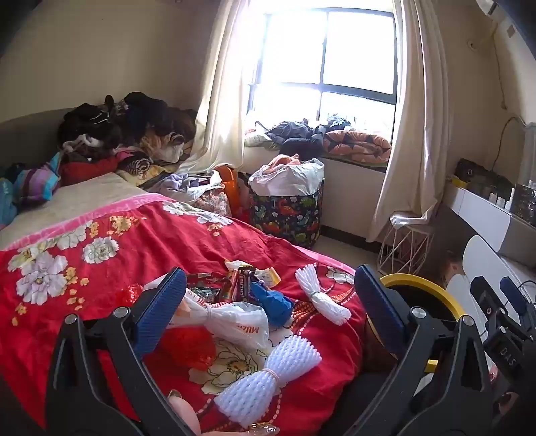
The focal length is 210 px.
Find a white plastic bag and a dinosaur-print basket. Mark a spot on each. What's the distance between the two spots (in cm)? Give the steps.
White plastic bag: at (302, 179), depth ~ 124.3 cm
Dinosaur-print basket: at (291, 218), depth ~ 131.3 cm
Gap in the image plane ~ 25.1 cm
Depth gap = 131.3 - 124.3 = 7.0 cm
Total distance = sqrt(gap in the image plane**2 + depth gap**2) = sqrt(25.1**2 + 7.0**2) = 26.1 cm
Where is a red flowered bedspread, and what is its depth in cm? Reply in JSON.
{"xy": [131, 244], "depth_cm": 42.3}
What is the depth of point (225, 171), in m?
1.692
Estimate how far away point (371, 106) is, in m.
1.792
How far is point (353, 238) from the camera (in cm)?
158.0
